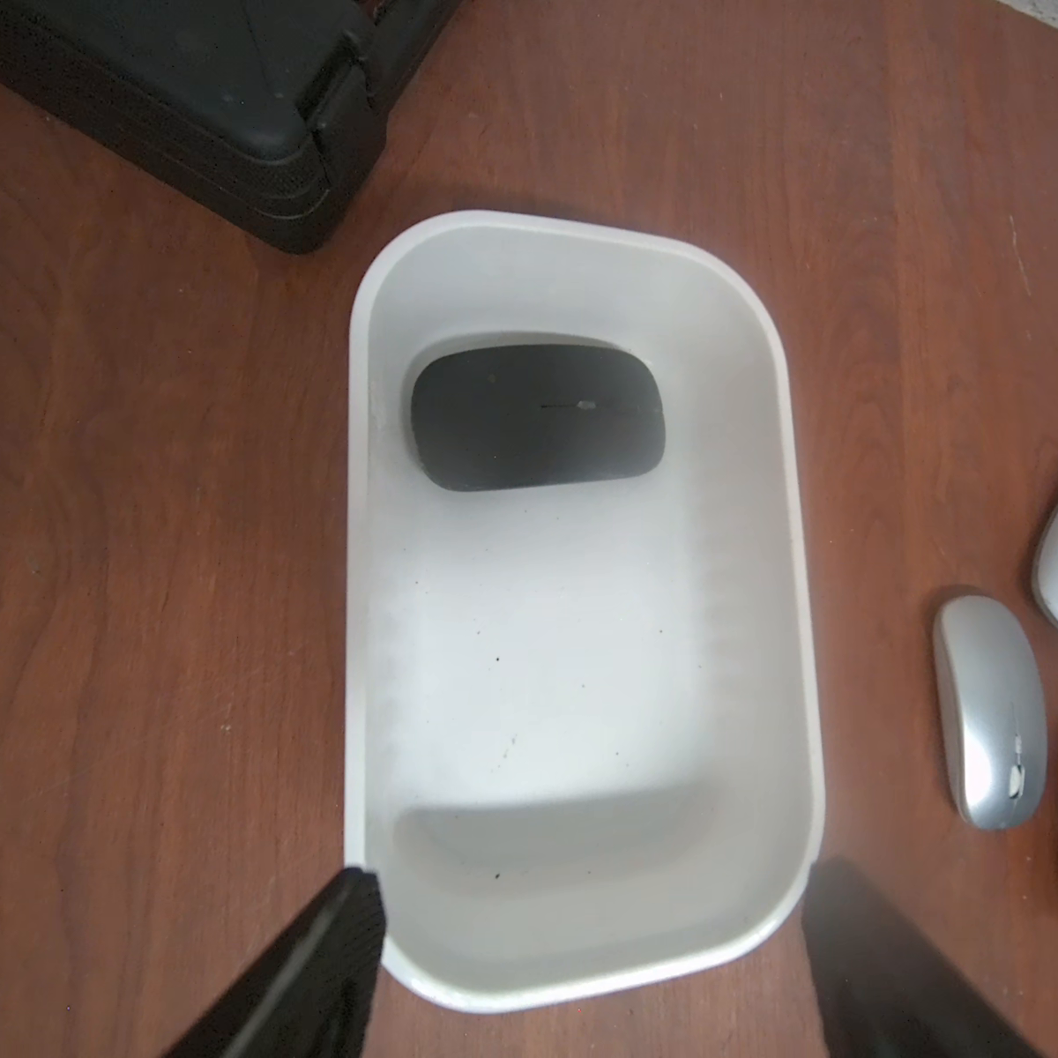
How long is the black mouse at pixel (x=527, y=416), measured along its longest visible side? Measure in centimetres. 10.7 cm
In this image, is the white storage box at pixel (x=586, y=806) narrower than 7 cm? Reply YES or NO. NO
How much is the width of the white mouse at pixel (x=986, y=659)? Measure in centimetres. 5.6 cm
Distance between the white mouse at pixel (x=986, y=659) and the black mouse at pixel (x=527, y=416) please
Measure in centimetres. 26.0 cm
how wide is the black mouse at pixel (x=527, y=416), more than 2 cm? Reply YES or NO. YES
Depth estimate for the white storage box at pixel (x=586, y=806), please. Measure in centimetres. 25.3 cm
